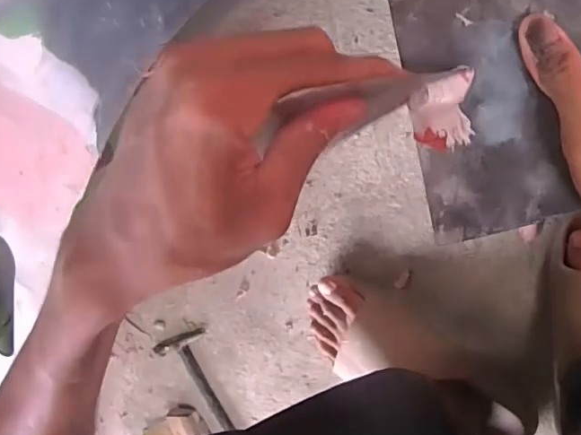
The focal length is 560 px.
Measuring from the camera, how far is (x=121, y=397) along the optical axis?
3.008 ft

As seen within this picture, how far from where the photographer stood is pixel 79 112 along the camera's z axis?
37.8 cm

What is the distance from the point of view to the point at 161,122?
188 mm

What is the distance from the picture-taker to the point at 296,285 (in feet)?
2.192

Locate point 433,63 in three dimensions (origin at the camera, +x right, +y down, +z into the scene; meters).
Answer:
(0.066, -0.073, 0.250)

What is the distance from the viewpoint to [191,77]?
0.186 meters

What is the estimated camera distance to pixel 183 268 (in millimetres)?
210

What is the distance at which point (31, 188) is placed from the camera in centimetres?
42.8

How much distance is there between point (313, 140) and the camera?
0.218 meters

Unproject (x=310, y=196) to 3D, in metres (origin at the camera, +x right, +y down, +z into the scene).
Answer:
(0.023, -0.024, 0.629)

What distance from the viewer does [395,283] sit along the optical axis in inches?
23.49
